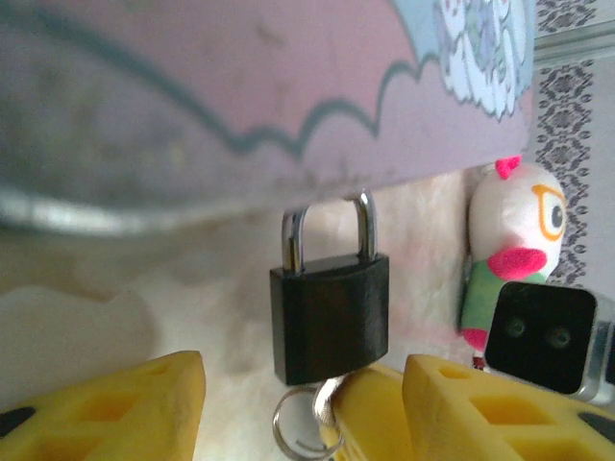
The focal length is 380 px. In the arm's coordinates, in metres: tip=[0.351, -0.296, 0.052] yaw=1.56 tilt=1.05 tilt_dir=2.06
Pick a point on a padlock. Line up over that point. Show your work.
Padlock: pixel (330, 322)
Where the gripper would land: (299, 370)
Offset right in the image ≈ 0.004 m
Offset up in the image ≈ 0.012 m
Image right, in the arm's axes = (cos(yaw), sin(yaw)) = (cos(1.56), sin(1.56)) = (0.011, 1.000)
Image up, in the arm's axes = (-sin(yaw), cos(yaw)) = (-1.000, 0.011)
Move = offset right × image right + offset up × image up = 0.004 × (0.011, 1.000) + 0.012 × (-1.000, 0.011) = (-0.012, 0.004) m
New position = tip + move = (0.351, -0.296) + (-0.012, 0.004) = (0.339, -0.292) m
Length of the move = √((-0.012)² + 0.004²) = 0.013 m
Lined up already (within 0.02 m)? 0.013 < 0.02, so yes
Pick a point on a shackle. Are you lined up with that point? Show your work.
Shackle: pixel (364, 226)
Where the gripper would land: (299, 370)
Offset right in the image ≈ 0.016 m
Offset up in the image ≈ 0.036 m
Image right, in the arm's axes = (cos(yaw), sin(yaw)) = (cos(1.56), sin(1.56)) = (0.011, 1.000)
Image up, in the arm's axes = (-sin(yaw), cos(yaw)) = (-1.000, 0.011)
Move = offset right × image right + offset up × image up = 0.016 × (0.011, 1.000) + 0.036 × (-1.000, 0.011) = (-0.036, 0.016) m
New position = tip + move = (0.351, -0.296) + (-0.036, 0.016) = (0.315, -0.280) m
Length of the move = √((-0.036)² + 0.016²) = 0.039 m
Lined up (within 0.02 m)? 0.039 ≥ 0.02, so no
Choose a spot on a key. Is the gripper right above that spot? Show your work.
Key: pixel (326, 403)
Where the gripper would land: (299, 370)
Offset right in the image ≈ 0.012 m
Offset up in the image ≈ -0.014 m
Image right, in the arm's axes = (cos(yaw), sin(yaw)) = (cos(1.56), sin(1.56)) = (0.011, 1.000)
Image up, in the arm's axes = (-sin(yaw), cos(yaw)) = (-1.000, 0.011)
Move = offset right × image right + offset up × image up = 0.012 × (0.011, 1.000) + (-0.014) × (-1.000, 0.011) = (0.014, 0.012) m
New position = tip + move = (0.351, -0.296) + (0.014, 0.012) = (0.365, -0.284) m
Length of the move = √(0.014² + 0.012²) = 0.018 m
Lined up (within 0.02 m)? 0.018 < 0.02, so yes
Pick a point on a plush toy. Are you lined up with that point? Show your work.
Plush toy: pixel (514, 240)
Where the gripper would land: (299, 370)
Offset right in the image ≈ 0.299 m
Offset up in the image ≈ 0.022 m
Image right, in the arm's axes = (cos(yaw), sin(yaw)) = (cos(1.56), sin(1.56)) = (0.011, 1.000)
Image up, in the arm's axes = (-sin(yaw), cos(yaw)) = (-1.000, 0.011)
Move = offset right × image right + offset up × image up = 0.299 × (0.011, 1.000) + 0.022 × (-1.000, 0.011) = (-0.019, 0.299) m
New position = tip + move = (0.351, -0.296) + (-0.019, 0.299) = (0.332, 0.003) m
Length of the move = √((-0.019)² + 0.299²) = 0.300 m
Lined up (within 0.02 m)? 0.300 ≥ 0.02, so no
